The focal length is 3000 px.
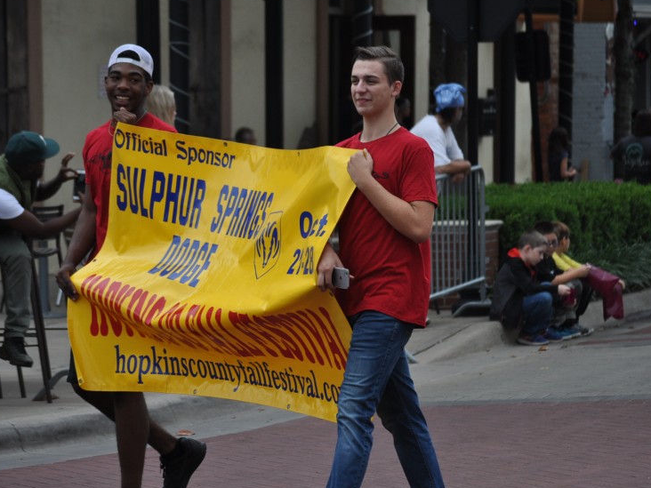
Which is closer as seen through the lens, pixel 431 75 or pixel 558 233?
pixel 558 233

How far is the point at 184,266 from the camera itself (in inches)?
486

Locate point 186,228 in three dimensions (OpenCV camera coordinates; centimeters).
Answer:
(-58, -6, 1254)

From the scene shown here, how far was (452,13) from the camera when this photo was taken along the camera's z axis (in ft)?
78.1

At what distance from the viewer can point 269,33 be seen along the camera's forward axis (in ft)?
106

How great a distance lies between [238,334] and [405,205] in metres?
1.45

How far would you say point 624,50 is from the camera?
38041mm

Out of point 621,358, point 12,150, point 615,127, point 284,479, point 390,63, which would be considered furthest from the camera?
point 615,127

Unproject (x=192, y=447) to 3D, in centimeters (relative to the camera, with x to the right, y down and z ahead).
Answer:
(-56, 85, 1256)

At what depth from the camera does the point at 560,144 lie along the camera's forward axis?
129 ft

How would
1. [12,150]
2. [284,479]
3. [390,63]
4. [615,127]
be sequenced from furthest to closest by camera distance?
1. [615,127]
2. [12,150]
3. [284,479]
4. [390,63]

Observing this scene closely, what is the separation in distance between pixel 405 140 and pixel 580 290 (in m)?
13.6

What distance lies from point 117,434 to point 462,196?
40.6 feet

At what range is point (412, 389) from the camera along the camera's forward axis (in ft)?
35.9

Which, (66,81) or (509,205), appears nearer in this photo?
(509,205)

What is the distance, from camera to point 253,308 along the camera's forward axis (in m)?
11.4

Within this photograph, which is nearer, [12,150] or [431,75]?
[12,150]

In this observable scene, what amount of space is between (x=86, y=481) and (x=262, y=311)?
327 centimetres

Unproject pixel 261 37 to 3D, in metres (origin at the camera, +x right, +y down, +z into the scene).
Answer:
(-0.79, -2.53, 36.83)

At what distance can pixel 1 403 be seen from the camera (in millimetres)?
17817

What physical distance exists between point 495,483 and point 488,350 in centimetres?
909

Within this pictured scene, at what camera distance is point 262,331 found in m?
11.5

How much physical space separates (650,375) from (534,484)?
20.6 ft
